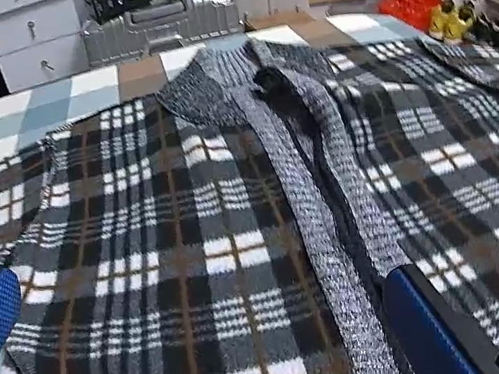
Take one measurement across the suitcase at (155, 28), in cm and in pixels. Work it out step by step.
Real size ≈ 44.6 cm
Edges: (85, 47), (237, 7)
Size in pixels = √((237 − 85)² + (47 − 7)²) = 157 px
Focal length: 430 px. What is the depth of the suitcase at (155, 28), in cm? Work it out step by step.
Depth = focal length × real size ÷ size in pixels = 430 × 44.6 ÷ 157 = 122.2 cm
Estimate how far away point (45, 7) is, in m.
1.293
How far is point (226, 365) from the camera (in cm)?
19.9
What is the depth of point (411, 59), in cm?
41.7
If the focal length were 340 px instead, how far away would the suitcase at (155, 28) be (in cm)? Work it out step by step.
Depth = focal length × real size ÷ size in pixels = 340 × 44.6 ÷ 157 = 96.6 cm
